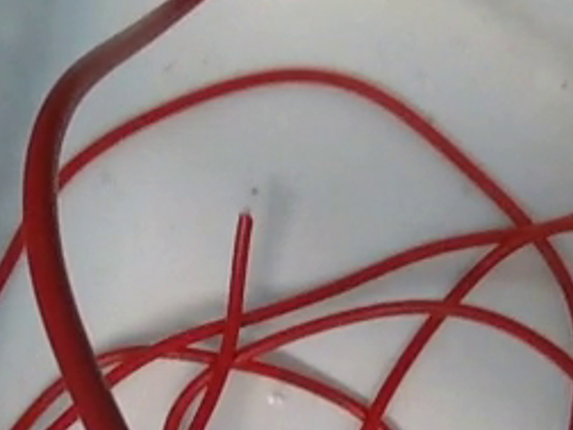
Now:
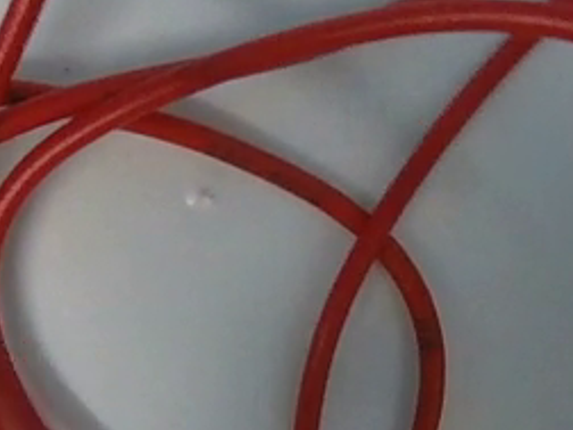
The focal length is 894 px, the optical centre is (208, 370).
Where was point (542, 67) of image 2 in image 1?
[449, 330]
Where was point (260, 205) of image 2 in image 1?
[307, 405]
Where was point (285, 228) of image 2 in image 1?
[321, 417]
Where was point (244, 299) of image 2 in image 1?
out of view
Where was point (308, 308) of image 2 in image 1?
out of view
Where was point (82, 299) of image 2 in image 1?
out of view
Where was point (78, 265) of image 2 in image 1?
out of view
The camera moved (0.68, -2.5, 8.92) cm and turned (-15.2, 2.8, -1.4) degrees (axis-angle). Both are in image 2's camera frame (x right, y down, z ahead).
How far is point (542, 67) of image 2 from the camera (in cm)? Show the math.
Same point in image 1: (449, 330)
Lens distortion: small
Without the rotation = (449, 330) rotated by (15.2, -2.8, 1.4) degrees = (417, 91)
Shift in x = 417 - 542 = -125 px
Pixels from centre = 417 - 208 = 209 px
Depth = (focal length * move right - pixels from centre * move ahead) / shift = (894 * 0.68 - 209 * 8.92) / (-125) = (607.92 - 1864.28) / (-125) = -1256.36 / (-125) = 10.1 cm
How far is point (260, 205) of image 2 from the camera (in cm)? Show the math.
Same point in image 1: (307, 405)
Lens distortion: small
Without the rotation = (307, 405) rotated by (15.2, -2.8, 1.4) degrees = (267, 167)
Shift in y = 167 - 205 = -38 px
Pixels from centre = 167 - 370 = -203 px
Depth = (focal length * move down - pixels from centre * move ahead) / shift = (894 * (-2.5) - (-203) * 8.92) / (-38) = (-2235 - (-1810.76)) / (-38) = -424.24 / (-38) = 11.2 cm
